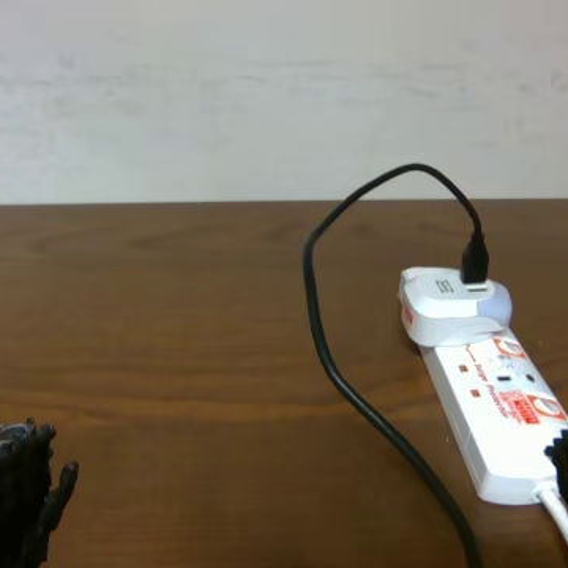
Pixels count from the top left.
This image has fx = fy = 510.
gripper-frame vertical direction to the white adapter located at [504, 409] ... down
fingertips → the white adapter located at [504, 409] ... 23cm
